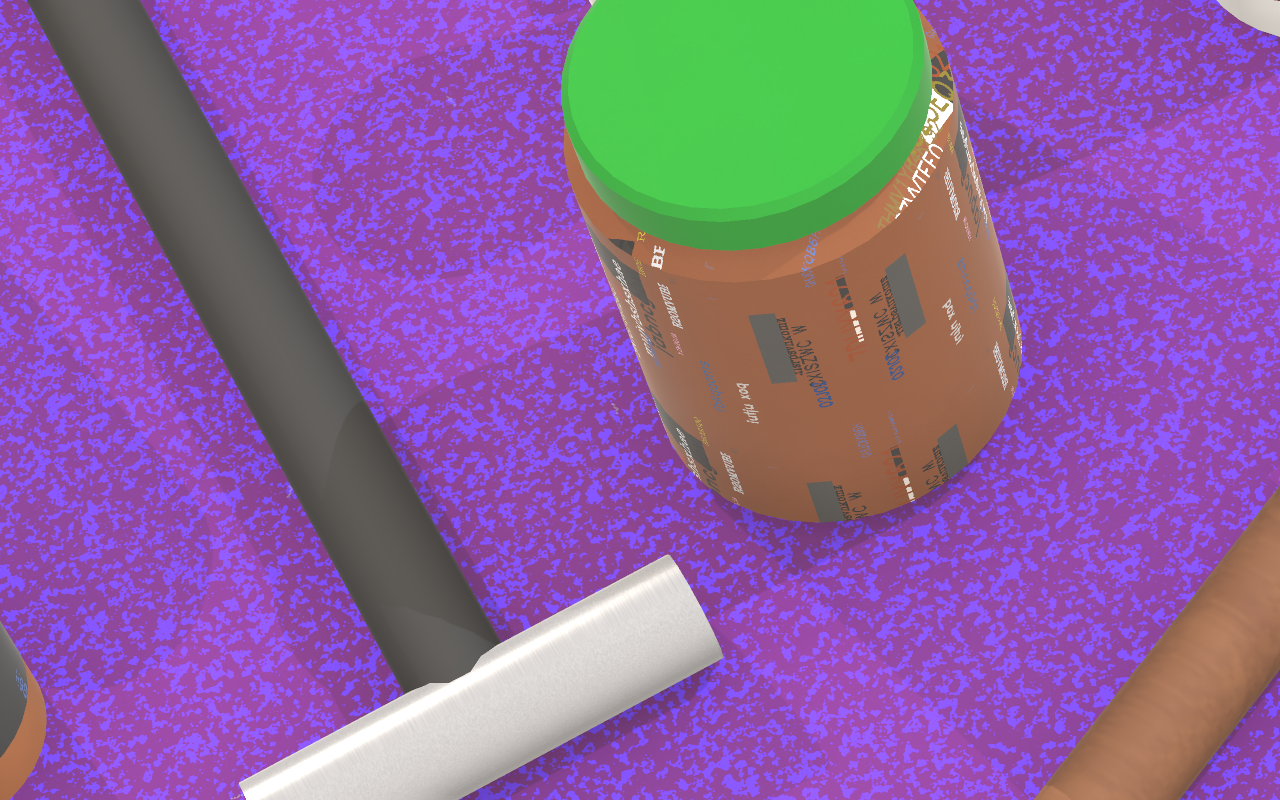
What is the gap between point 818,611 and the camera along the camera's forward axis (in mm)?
1230

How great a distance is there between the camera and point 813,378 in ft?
3.887

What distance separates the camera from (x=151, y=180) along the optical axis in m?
1.308

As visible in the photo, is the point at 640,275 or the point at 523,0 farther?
the point at 523,0

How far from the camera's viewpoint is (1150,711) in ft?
3.834

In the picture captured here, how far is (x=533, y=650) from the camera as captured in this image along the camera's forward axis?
3.966 feet

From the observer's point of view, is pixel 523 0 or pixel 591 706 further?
pixel 523 0

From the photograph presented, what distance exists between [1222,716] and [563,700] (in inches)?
5.83

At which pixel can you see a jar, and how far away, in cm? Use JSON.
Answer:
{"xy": [794, 244], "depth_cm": 115.0}

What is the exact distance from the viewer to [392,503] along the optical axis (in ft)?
4.072

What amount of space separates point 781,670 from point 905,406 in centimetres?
6.9

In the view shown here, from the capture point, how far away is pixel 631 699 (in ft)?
3.981

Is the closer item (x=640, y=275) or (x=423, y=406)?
(x=640, y=275)

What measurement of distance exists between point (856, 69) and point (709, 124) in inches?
1.32

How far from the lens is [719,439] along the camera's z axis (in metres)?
1.217

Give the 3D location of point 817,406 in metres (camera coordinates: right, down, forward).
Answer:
(0.039, 0.001, 1.194)

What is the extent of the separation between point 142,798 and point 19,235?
0.553ft

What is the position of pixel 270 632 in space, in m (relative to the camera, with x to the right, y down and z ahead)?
(-0.086, 0.054, 1.258)
